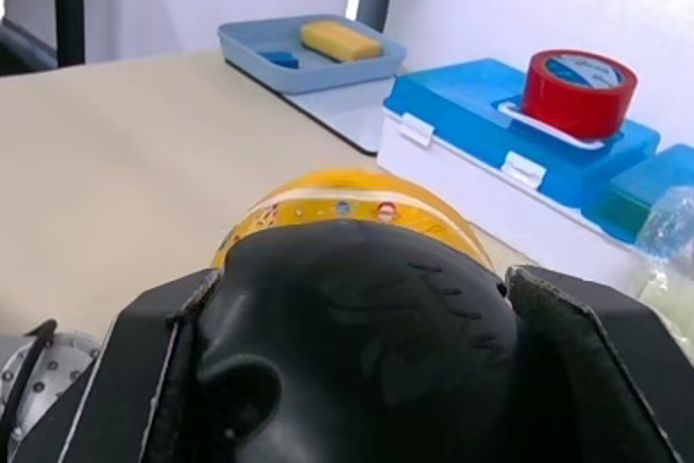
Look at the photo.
the depth move for the blue box at 248,41 to reach the red tape roll, relative to the camera, is closer
The horizontal direction the blue box at 248,41 must move in the image to reach the red tape roll is right.
